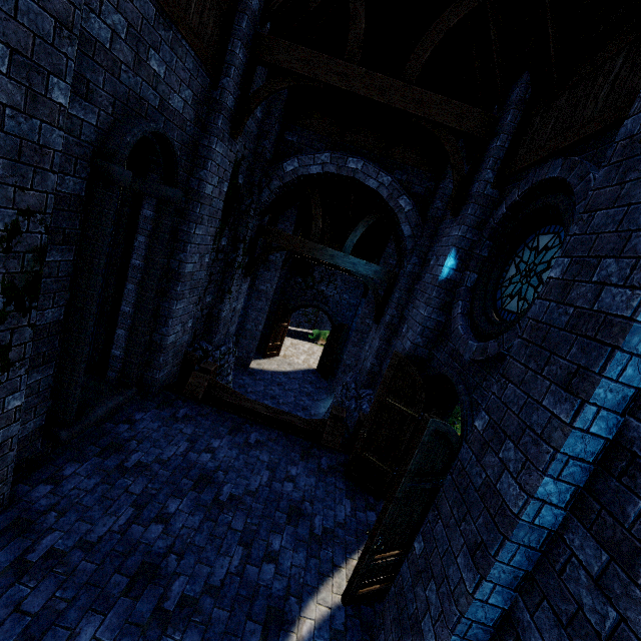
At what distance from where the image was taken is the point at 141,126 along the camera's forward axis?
378 centimetres

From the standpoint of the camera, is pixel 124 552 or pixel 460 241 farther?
pixel 460 241

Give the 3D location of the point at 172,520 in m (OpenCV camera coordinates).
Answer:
(-1.94, 2.62, 4.21)

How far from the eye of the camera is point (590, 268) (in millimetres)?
2328

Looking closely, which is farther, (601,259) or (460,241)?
(460,241)

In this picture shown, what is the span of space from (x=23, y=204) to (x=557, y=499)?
15.4 feet

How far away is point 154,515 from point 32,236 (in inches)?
141

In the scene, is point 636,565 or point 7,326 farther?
point 7,326

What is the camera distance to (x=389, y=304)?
368 inches

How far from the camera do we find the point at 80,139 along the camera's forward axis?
11.0 ft

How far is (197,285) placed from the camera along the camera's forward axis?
22.3 feet

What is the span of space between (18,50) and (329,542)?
615 cm

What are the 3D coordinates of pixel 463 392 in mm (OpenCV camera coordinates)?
(1814, 910, 4074)

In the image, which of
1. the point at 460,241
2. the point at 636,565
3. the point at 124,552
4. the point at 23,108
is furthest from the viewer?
the point at 460,241

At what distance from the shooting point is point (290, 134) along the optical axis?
8469mm

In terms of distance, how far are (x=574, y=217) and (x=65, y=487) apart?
22.4 ft

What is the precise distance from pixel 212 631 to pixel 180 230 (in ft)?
18.4

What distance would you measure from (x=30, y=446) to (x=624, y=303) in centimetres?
625

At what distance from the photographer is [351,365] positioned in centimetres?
1577

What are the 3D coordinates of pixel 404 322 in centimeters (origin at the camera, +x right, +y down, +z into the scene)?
(213, 4, 816)

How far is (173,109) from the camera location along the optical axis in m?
4.59

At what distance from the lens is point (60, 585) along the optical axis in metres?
3.18

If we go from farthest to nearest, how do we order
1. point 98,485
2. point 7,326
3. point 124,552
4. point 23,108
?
point 98,485
point 124,552
point 7,326
point 23,108
